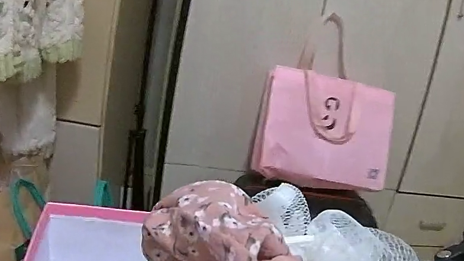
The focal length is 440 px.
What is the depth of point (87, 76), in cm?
109.2
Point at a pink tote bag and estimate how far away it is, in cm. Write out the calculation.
Pixel: (325, 129)
Edges: (264, 93), (394, 109)
Span in pixels = √((394 − 264)² + (109 − 93)²) = 131 px
Physical span ≈ 32.1 cm
Distance = focal length × physical span / span in pixels = 440 × 32.1 / 131 = 107.8 cm
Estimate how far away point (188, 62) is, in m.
1.019
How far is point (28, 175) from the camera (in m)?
0.966
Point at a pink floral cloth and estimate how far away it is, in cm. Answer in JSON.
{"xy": [207, 236], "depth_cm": 13.0}
